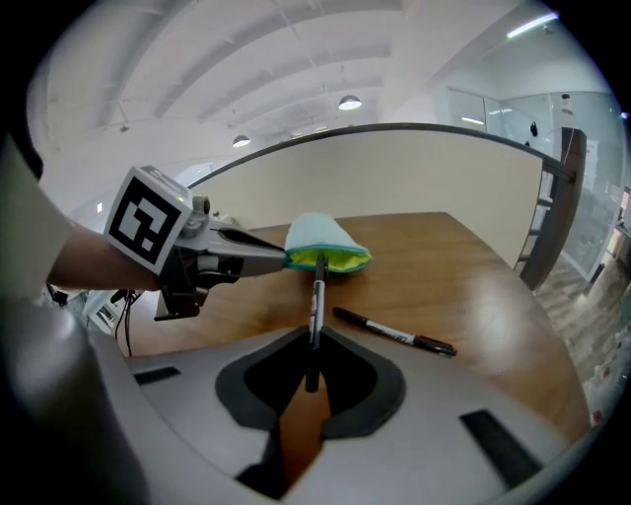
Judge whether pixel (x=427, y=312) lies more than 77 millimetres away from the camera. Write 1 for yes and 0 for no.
1
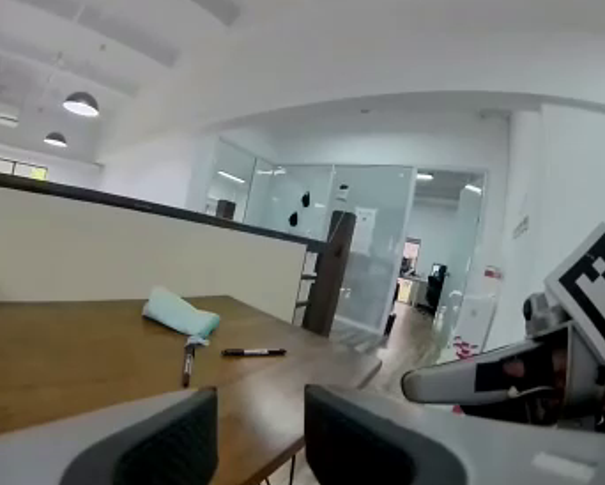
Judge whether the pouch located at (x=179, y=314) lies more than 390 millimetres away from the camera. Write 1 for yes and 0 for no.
1
